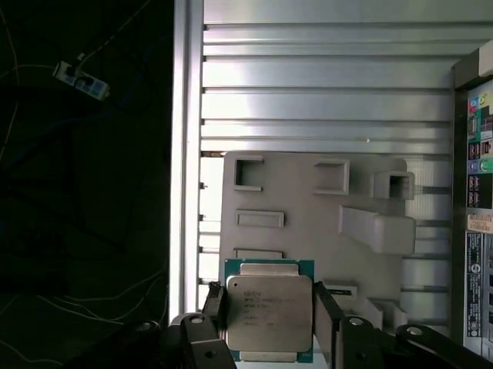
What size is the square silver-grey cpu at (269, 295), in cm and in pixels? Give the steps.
Physical span ≈ 4.2 cm
Edge pixels: (269, 264), (269, 351)
Apparent span = 351 - 264 = 87 px
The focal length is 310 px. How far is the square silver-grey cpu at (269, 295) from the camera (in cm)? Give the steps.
Depth = focal length × physical span / apparent span = 310 × 4.2 / 87 = 15.0 cm
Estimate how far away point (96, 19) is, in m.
1.23
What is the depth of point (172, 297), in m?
0.38
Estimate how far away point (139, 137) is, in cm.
122.3
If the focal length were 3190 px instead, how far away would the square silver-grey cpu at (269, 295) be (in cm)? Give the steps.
Depth = focal length × physical span / apparent span = 3190 × 4.2 / 87 = 154.0 cm
